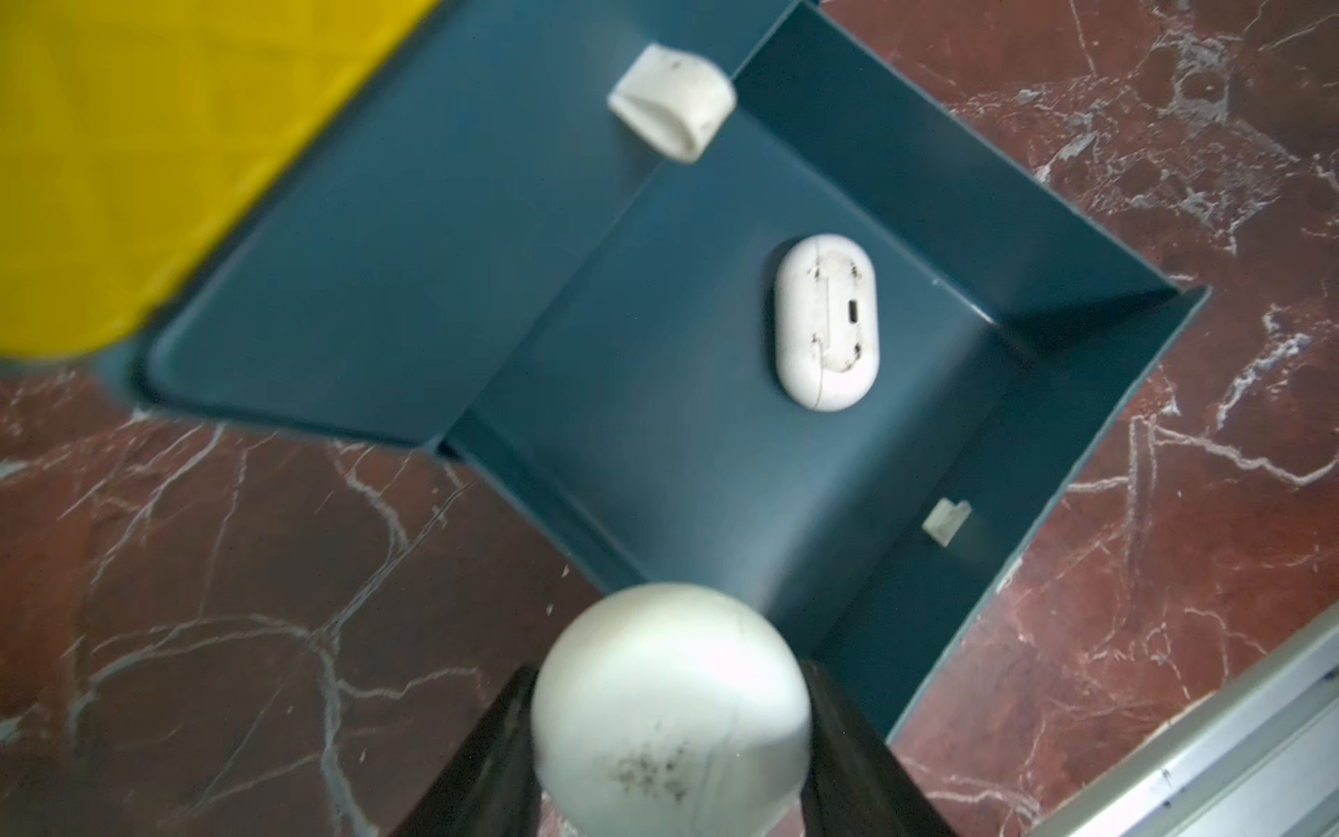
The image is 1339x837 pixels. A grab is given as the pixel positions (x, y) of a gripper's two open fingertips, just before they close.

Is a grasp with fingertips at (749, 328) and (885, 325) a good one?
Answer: Yes

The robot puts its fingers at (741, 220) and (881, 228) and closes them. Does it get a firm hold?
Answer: No

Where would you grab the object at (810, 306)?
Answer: [[745, 332], [889, 331]]

